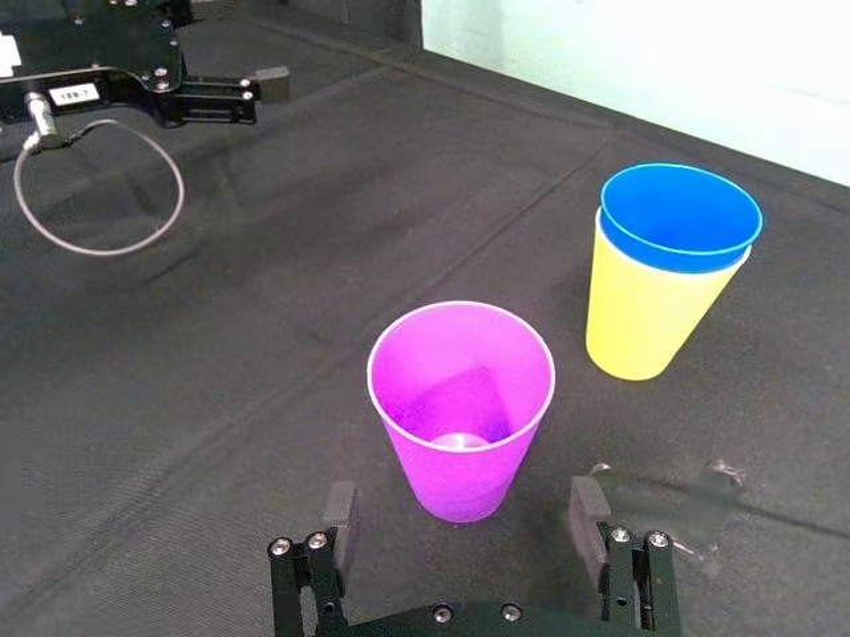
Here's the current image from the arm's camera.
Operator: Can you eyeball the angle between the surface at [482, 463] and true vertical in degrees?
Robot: 8 degrees
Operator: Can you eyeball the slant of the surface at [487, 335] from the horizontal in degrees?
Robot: 85 degrees
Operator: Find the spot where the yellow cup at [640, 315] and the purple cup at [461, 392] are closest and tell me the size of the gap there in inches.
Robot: 2 in
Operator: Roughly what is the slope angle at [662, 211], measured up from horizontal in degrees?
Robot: 80 degrees
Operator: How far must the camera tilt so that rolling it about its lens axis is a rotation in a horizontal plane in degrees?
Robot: 43 degrees
